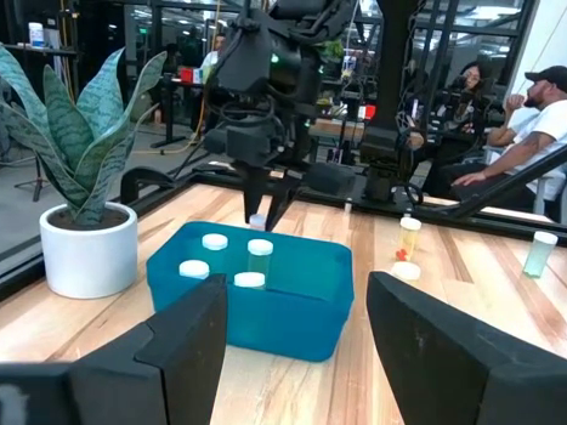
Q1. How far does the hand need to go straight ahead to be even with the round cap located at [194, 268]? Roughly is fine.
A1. 23 centimeters

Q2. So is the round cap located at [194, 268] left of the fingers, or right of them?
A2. left

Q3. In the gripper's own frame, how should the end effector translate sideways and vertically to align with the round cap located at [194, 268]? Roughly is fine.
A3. left 8 centimeters, then down 11 centimeters

